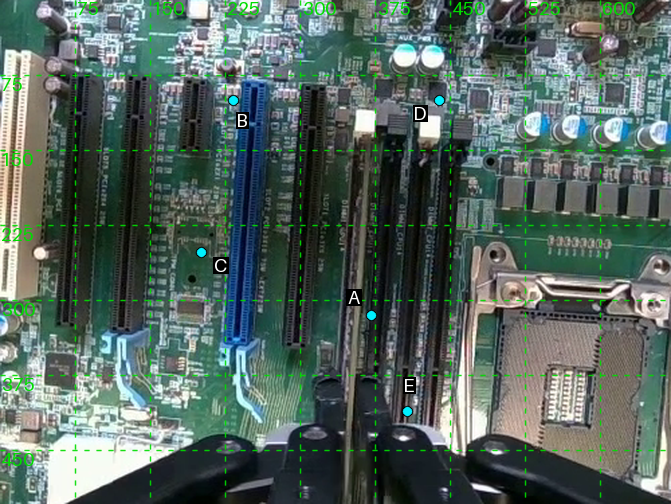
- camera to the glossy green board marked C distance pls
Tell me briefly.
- Its depth is about 19.0 centimetres.
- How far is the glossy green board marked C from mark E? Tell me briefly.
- I get 9.2 centimetres.
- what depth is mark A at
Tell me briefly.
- Around 18.7 centimetres.
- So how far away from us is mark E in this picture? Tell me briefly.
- Its depth is about 18.7 centimetres.
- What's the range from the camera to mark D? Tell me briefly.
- 18.7 centimetres from the camera.
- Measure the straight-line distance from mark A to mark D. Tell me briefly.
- That's roughly 7.9 centimetres.
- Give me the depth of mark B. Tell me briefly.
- Close to 18.8 centimetres.
